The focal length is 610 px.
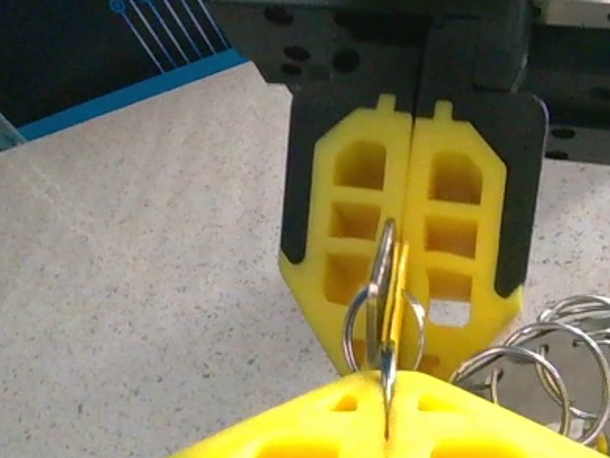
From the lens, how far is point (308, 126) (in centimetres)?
12.6

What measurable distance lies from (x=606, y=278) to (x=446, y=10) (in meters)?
0.255

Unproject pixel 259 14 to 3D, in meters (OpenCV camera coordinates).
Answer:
(-0.010, -0.046, 0.130)

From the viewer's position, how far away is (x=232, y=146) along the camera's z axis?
57.2 cm

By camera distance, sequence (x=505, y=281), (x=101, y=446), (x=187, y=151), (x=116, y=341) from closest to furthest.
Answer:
(x=505, y=281) < (x=101, y=446) < (x=116, y=341) < (x=187, y=151)

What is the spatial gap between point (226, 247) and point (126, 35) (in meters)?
0.387

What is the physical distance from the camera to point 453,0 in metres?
0.116

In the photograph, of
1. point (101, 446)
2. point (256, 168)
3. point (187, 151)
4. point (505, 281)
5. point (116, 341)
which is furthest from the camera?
point (187, 151)

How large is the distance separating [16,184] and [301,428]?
0.720 metres

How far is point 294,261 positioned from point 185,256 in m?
0.379

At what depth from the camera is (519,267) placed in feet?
0.376

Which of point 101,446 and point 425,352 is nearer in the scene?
point 425,352

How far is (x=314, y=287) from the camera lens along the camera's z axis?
0.127 metres

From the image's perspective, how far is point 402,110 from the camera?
121mm

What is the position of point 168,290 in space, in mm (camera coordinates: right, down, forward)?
(-100, 45, 477)

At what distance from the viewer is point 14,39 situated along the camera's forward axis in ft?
2.478

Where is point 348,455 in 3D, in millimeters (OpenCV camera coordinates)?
(5, 25, 70)

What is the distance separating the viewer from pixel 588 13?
0.387 ft

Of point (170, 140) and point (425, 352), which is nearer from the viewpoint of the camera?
point (425, 352)

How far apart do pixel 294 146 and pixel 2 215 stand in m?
0.633

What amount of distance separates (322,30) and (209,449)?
9.0 cm

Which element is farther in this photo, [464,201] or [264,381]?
[264,381]

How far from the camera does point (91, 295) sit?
1.690 feet
